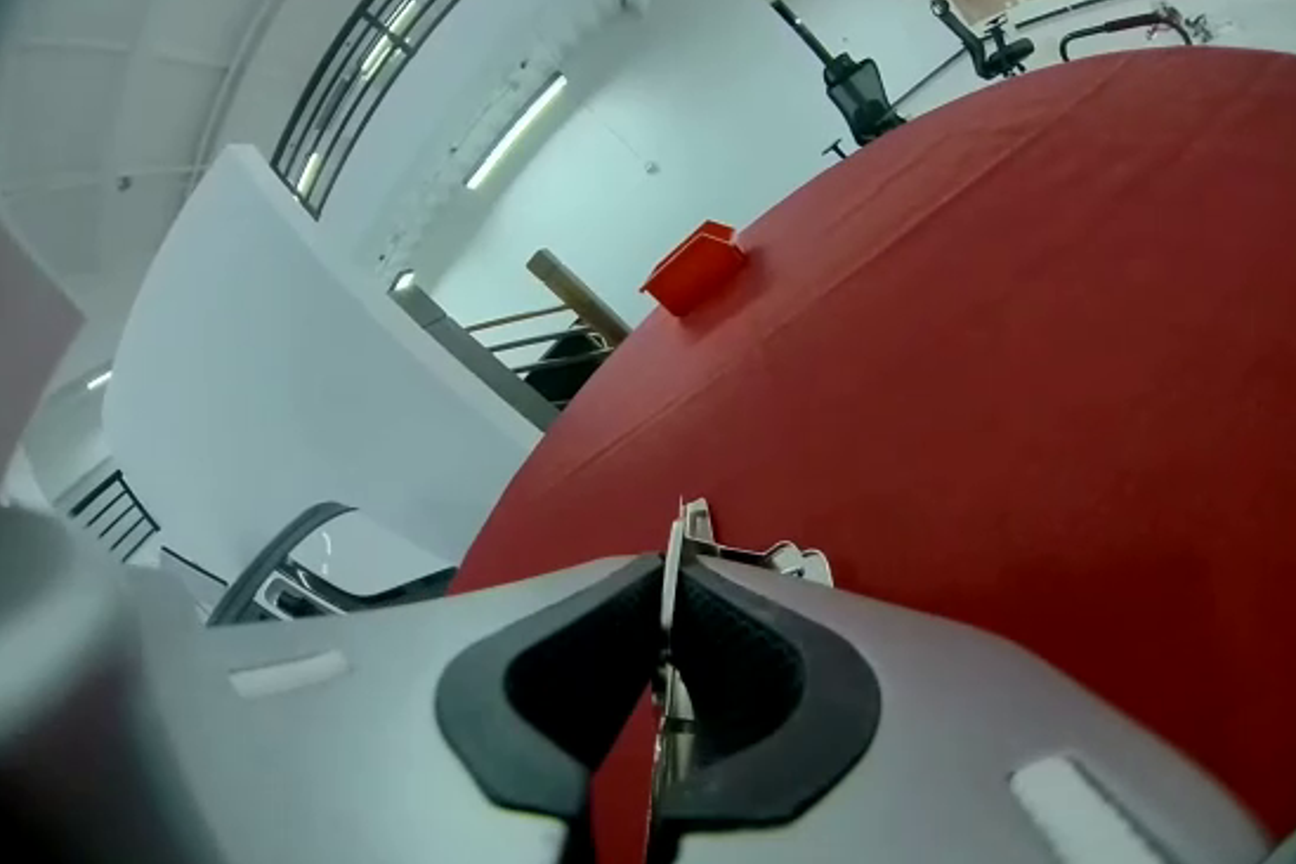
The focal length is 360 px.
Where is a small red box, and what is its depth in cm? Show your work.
Position in the image: (709, 258)
Edge pixels: (659, 302), (733, 236)
Span in the image = √((733 - 659)² + (302 - 236)²) = 99 px
True span ≈ 13.3 cm
Distance = focal length × true span / span in the image = 360 × 13.3 / 99 = 48.4 cm
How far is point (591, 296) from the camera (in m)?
2.26
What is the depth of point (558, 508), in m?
0.35
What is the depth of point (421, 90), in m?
1.70
